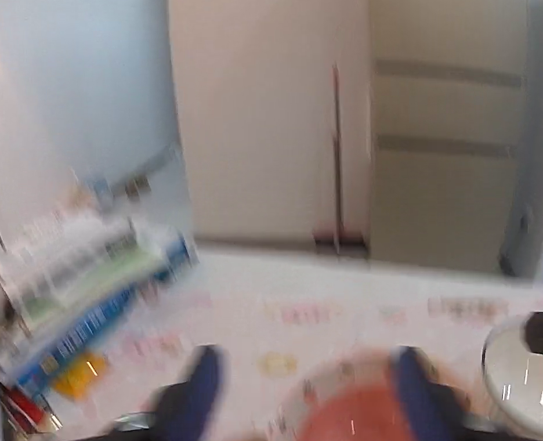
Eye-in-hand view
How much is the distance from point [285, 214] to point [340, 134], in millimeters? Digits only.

564

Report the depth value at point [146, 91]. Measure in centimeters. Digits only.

329.8

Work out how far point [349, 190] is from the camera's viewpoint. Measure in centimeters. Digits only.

148.0

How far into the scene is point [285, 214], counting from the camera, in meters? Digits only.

1.805

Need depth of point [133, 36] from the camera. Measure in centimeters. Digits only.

296.8

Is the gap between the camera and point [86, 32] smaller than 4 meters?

yes

